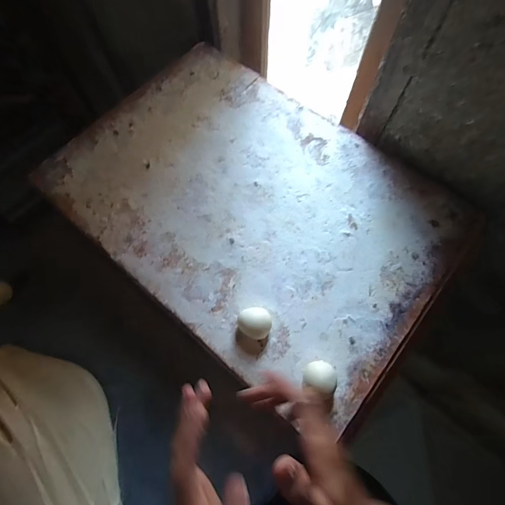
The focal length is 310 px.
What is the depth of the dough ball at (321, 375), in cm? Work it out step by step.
Edge pixels: (302, 378), (337, 378)
Physical size ≈ 4.2 cm
Size in pixels = 337 - 302 = 35 px
Distance = focal length × physical size / size in pixels = 310 × 4.2 / 35 = 37.2 cm
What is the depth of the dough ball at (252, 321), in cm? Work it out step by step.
Edge pixels: (236, 323), (272, 323)
Physical size ≈ 4.6 cm
Size in pixels = 272 - 236 = 36 px
Distance = focal length × physical size / size in pixels = 310 × 4.6 / 36 = 39.6 cm
